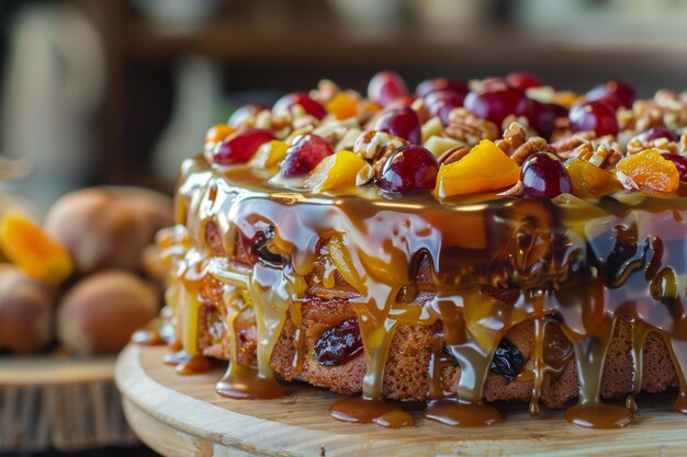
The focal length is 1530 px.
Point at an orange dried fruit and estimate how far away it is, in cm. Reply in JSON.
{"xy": [477, 172], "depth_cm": 47.5}
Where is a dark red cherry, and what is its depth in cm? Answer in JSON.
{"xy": [241, 146], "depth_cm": 54.8}
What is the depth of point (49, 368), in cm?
67.5
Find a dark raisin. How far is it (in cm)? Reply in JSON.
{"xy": [339, 343], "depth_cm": 49.2}
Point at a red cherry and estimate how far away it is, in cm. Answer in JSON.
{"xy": [408, 170], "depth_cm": 48.1}
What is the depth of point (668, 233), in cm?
47.3
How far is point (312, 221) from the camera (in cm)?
48.0
